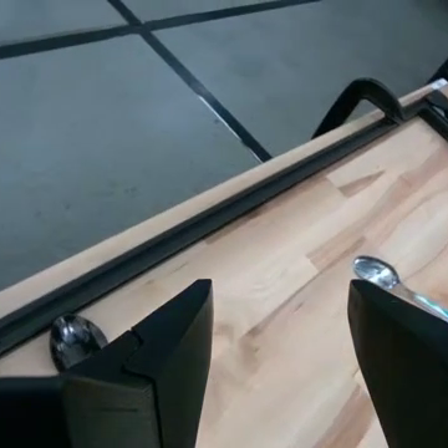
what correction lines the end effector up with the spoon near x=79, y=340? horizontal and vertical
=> Left: 128 mm, down: 117 mm
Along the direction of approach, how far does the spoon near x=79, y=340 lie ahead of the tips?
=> Approximately 145 mm
